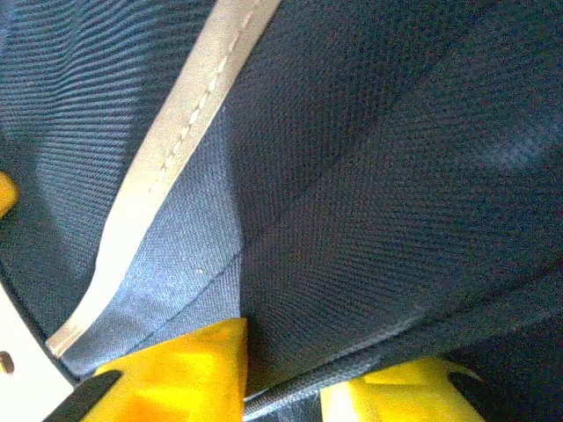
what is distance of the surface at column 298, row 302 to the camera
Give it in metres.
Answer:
I'd say 0.080 metres.
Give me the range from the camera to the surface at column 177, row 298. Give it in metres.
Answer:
It's about 0.111 metres away.
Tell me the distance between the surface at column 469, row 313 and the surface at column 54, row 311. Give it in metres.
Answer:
Looks like 0.160 metres.
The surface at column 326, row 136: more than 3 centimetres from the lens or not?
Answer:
Yes
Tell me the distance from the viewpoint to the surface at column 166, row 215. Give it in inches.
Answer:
It's about 3.8 inches away.
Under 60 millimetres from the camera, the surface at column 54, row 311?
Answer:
No
